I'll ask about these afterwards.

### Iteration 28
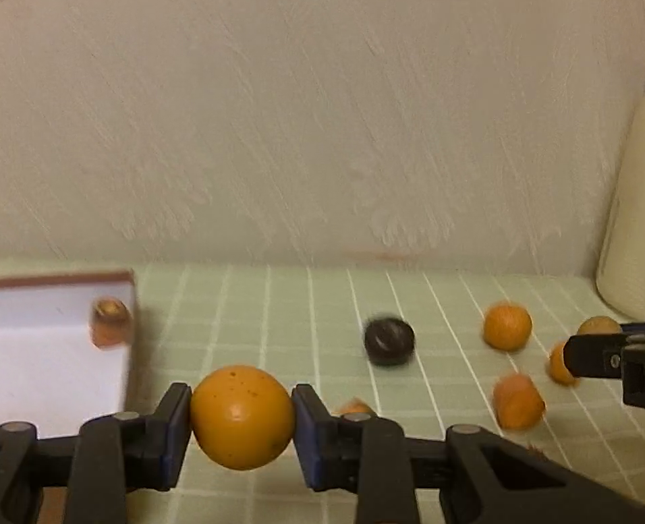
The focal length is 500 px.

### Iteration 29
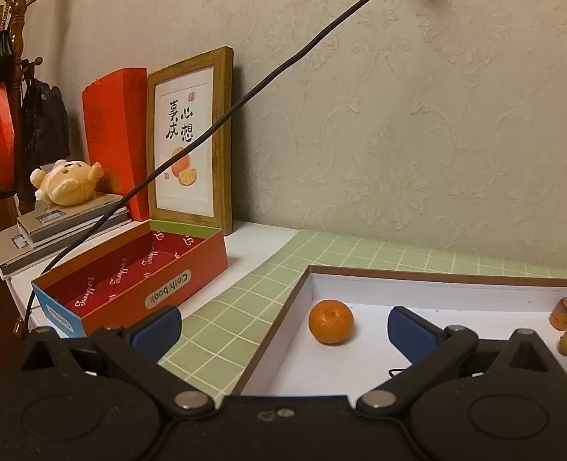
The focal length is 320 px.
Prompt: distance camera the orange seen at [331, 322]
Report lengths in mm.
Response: 285

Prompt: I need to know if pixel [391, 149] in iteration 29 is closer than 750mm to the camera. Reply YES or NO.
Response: YES

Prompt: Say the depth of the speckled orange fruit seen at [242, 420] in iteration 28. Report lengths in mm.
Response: 134

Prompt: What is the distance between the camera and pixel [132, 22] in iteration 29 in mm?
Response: 670

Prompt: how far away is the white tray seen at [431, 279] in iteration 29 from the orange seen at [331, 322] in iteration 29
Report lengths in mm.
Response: 123

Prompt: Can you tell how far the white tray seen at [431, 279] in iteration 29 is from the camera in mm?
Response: 314

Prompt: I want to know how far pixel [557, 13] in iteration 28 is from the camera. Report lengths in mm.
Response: 440

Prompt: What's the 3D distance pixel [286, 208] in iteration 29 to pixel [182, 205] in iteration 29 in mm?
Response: 223

